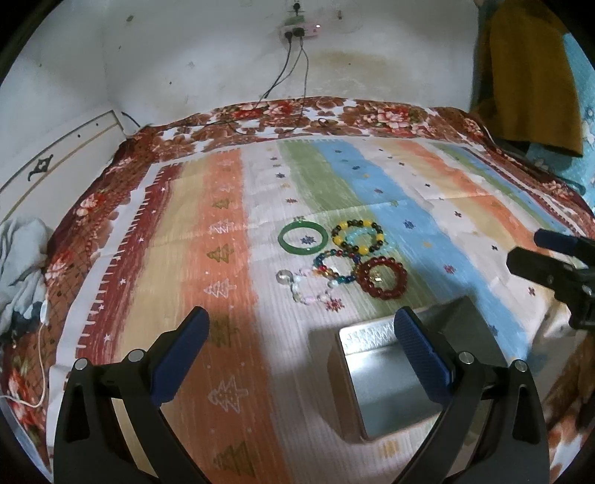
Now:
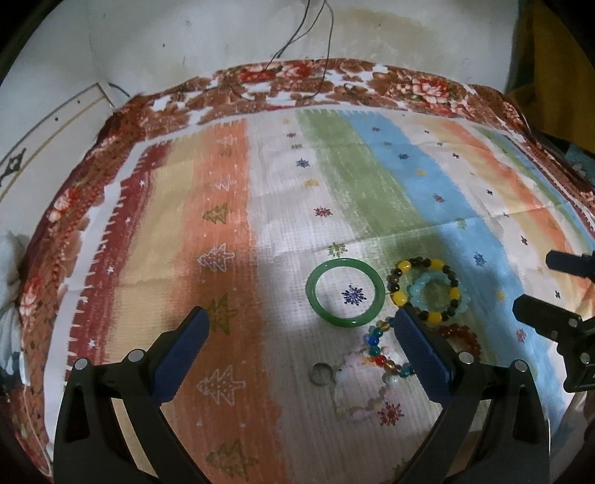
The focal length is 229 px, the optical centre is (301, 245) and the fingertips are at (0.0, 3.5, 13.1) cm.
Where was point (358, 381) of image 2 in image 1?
[309, 283]
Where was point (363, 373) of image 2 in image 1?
[313, 280]
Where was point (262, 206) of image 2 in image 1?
[252, 198]
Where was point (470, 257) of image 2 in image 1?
[400, 222]
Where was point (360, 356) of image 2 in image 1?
[311, 269]
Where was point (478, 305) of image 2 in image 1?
[404, 247]
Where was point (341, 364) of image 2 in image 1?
[298, 274]
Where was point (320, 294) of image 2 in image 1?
[286, 240]
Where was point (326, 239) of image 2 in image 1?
[292, 214]
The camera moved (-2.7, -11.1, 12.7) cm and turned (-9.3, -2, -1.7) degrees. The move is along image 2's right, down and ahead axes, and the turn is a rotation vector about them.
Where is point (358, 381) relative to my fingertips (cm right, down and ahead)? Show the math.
Same point in image 1: (309, 283)
Lens distortion: too large to triangulate
Depth ≈ 16.0 cm
Right of the camera ≈ 4.7 cm
Down from the camera ≈ 11.1 cm
From the fingertips = (right, down, depth) − fingertips = (4.7, 11.1, 16.0) − (0.0, 3.5, 13.1) = (4.7, 7.6, 2.9) cm
Is that point where the fingertips would close? no
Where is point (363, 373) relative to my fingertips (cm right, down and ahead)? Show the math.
Same point in image 1: (313, 280)
Lens distortion: too large to triangulate
Depth ≈ 16.5 cm
Right of the camera ≈ 5.2 cm
Down from the camera ≈ 10.6 cm
From the fingertips = (right, down, depth) − fingertips = (5.2, 10.6, 16.5) − (0.0, 3.5, 13.1) = (5.2, 7.1, 3.4) cm
Is that point where the fingertips would close? no
